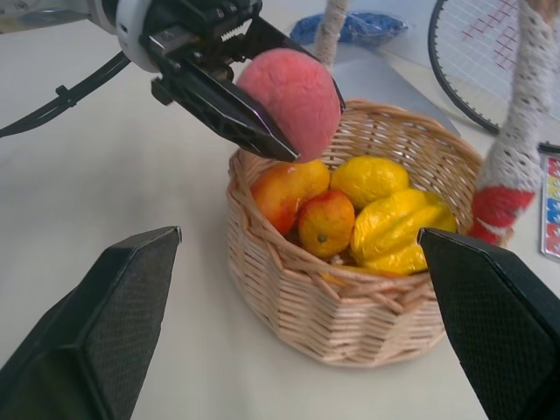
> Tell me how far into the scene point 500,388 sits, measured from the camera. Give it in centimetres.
~6.6 cm
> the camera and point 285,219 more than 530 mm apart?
nope
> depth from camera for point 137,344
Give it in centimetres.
~7.2 cm
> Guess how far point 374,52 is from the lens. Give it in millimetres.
~599 mm
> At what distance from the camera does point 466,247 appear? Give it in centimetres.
~7.9 cm
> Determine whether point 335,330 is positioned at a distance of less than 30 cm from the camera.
yep
